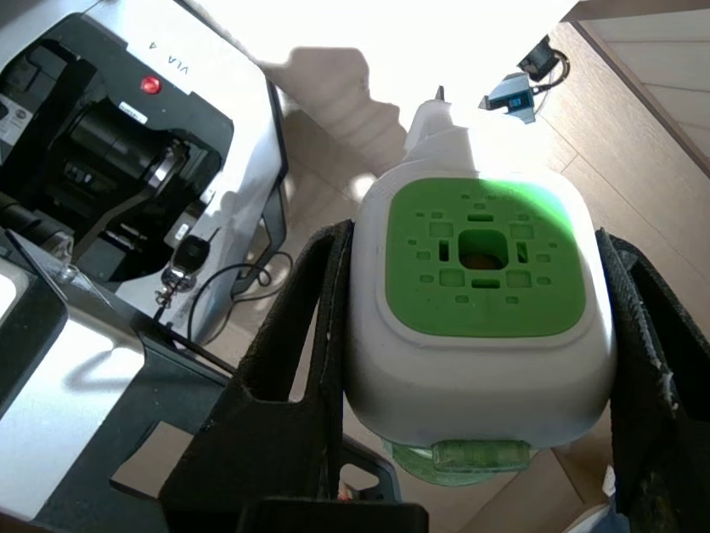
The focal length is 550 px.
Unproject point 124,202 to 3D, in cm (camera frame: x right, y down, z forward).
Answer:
(-35.8, -10.1, 91.7)

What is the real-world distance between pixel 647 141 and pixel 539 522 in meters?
0.99

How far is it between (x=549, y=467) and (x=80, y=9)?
4.741 feet

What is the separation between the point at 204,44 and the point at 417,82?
57.7 cm

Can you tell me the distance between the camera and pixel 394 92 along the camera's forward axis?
1.275ft

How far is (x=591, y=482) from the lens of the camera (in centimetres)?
131.8

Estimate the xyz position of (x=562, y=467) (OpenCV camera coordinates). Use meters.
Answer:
(0.563, 0.542, 1.413)

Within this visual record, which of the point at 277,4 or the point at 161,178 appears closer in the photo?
the point at 277,4

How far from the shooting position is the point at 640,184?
3.924 ft

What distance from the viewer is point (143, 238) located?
106.9cm

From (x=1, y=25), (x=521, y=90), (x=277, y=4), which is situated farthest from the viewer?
(x=521, y=90)

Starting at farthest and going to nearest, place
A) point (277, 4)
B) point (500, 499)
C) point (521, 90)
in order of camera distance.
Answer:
point (500, 499), point (521, 90), point (277, 4)

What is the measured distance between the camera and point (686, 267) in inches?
49.80

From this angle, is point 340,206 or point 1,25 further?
point 340,206

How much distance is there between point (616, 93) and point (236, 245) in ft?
2.84

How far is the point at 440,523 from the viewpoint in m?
1.57

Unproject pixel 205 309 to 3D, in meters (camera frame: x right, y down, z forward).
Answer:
(-0.233, 0.068, 0.910)

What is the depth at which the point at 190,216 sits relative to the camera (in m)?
0.99

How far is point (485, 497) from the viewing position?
156.4 centimetres

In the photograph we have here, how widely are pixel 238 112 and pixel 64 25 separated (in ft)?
0.84

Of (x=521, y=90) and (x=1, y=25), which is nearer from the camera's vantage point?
(x=1, y=25)

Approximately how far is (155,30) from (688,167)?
113.5 centimetres

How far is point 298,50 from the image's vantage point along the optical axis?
0.38 m
